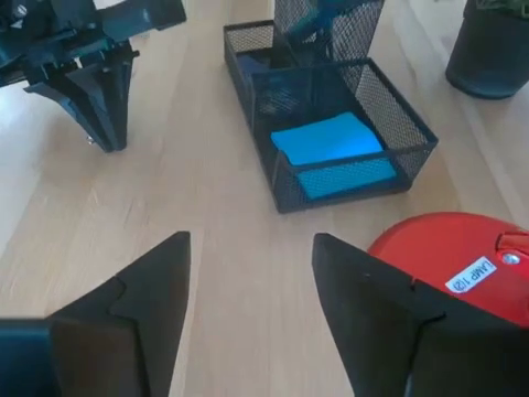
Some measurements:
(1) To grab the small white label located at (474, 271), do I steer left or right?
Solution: Right.
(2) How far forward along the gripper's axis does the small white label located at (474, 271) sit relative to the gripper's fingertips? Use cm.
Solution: 8.3cm.
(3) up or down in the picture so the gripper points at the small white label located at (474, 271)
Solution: Down.
